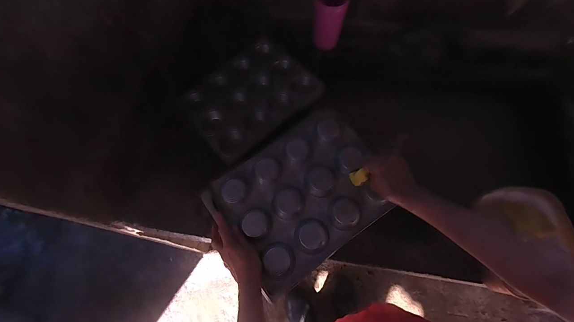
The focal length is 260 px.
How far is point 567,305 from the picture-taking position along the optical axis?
287mm

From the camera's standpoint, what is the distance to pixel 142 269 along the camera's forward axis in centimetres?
130.5

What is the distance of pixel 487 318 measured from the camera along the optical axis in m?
1.145

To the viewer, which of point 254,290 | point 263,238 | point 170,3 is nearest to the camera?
point 254,290

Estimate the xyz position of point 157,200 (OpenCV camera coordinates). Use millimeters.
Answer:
(-289, 89, 582)

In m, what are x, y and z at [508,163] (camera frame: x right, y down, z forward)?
(0.618, 0.006, 0.732)

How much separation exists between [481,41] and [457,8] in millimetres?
112

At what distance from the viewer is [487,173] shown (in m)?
0.750

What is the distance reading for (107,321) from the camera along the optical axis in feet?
3.914

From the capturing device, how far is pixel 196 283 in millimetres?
1232

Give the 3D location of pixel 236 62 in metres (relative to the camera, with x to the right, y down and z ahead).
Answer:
(-0.137, -0.267, 0.709)

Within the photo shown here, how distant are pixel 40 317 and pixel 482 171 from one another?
1.835 metres

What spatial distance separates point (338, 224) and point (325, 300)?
0.844 meters

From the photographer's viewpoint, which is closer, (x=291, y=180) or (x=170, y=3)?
(x=291, y=180)

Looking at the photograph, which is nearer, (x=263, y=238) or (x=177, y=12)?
(x=263, y=238)

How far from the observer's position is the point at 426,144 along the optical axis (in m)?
0.803

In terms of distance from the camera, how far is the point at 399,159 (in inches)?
18.87

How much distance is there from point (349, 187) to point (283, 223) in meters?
0.148

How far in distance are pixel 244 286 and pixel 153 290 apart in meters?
1.132

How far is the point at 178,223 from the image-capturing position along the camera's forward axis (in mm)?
577

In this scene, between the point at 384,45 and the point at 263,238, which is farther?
the point at 384,45

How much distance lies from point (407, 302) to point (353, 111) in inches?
35.77

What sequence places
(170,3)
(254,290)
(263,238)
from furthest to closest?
1. (170,3)
2. (263,238)
3. (254,290)
